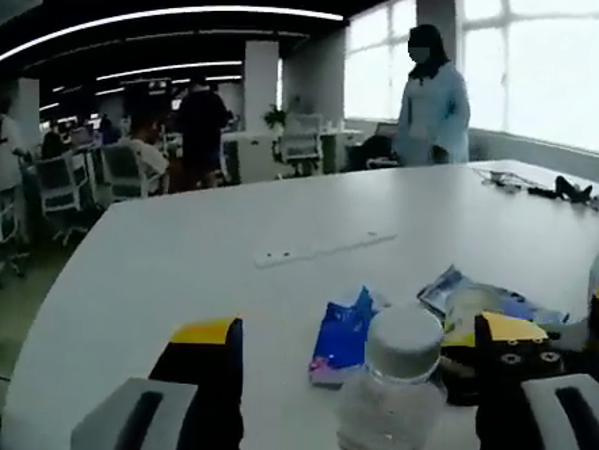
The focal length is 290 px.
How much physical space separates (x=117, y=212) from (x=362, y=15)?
14.464 ft

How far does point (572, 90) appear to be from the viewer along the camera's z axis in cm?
124.5

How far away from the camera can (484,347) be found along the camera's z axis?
75 mm

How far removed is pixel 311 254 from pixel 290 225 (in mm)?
153

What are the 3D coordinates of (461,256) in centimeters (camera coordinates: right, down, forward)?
(30.4, 6.7, 48.4)

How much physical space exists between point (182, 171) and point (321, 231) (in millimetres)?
2211

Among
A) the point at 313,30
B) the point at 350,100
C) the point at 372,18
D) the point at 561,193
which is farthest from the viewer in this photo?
the point at 313,30

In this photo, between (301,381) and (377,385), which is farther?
(301,381)

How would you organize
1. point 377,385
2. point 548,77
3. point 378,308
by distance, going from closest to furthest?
point 377,385 → point 378,308 → point 548,77

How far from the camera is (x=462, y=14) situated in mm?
2010

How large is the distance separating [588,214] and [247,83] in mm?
5635

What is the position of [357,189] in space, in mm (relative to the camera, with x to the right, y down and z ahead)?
(194, -121, 954)

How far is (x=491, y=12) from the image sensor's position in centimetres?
169.5

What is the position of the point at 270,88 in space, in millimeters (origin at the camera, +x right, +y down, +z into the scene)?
(-660, -2675, 5275)

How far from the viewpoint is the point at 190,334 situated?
0.100 metres

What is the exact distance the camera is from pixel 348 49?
4023mm

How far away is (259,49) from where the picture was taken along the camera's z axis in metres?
4.939

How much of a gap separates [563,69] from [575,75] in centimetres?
12.3

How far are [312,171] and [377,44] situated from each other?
2.098 m

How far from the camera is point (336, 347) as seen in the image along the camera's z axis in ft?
1.013

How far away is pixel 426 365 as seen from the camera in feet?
0.323

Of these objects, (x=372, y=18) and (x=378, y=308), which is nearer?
(x=378, y=308)

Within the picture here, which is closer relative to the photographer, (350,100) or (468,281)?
(468,281)
